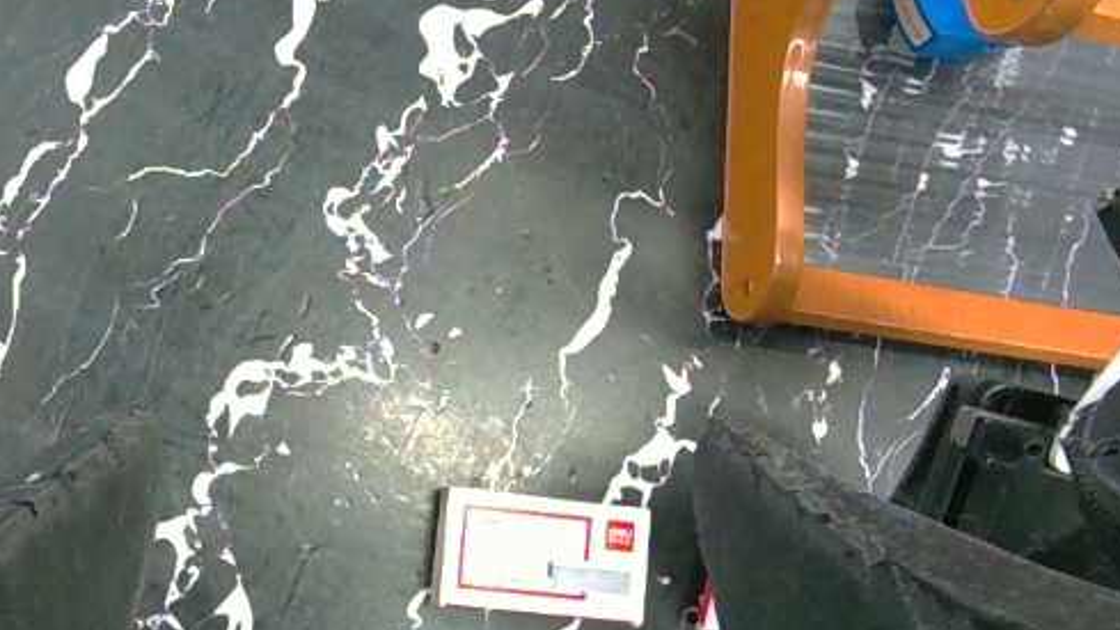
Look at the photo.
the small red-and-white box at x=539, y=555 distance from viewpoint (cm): 31.9
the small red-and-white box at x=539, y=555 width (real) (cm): 3.6
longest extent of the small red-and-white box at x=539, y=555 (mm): 70
